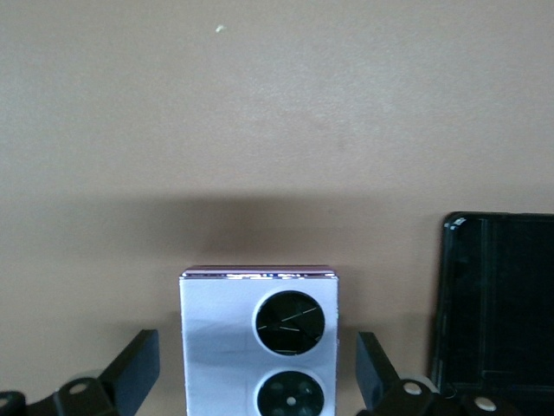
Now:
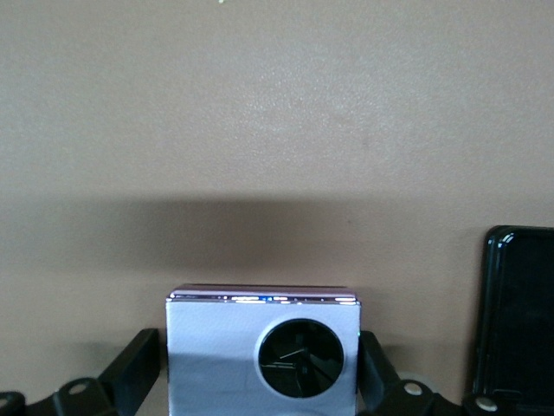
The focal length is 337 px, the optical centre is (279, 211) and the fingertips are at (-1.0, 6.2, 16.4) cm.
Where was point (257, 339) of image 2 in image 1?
[254, 308]
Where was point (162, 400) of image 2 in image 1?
[178, 359]
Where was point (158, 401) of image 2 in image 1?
[176, 360]
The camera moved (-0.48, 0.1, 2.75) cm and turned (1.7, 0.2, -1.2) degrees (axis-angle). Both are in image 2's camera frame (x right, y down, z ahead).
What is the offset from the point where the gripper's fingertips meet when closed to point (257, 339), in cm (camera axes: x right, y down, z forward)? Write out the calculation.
In image 1: (254, 308)
Lens distortion: small
Without the rotation = (254, 308) rotated by (-1.7, -0.2, 1.2) degrees = (250, 318)
Parallax in y = 318 - 339 = -21 px
Pixels from centre = 318 - 211 = 107 px
Depth = (focal length · move down - pixels from centre · move ahead) / parallax = (337 · 0.1 - 107 · 2.75) / (-21) = (33.7 - 294.25) / (-21) = -260.55 / (-21) = 12.4 cm
Right of the camera = (x - centre x) · depth / focal length = (257 - 279) · 12.4 / 337 = -0.8 cm
Down from the camera = (y - centre y) · depth / focal length = (339 - 211) · 12.4 / 337 = 4.7 cm
Offset = (right, down, depth) - fingertips = (-0.8, 4.7, 12.4) - (-1.0, 6.2, 16.4) = (0.2, -1.5, -4.0) cm
Between the fingers? no
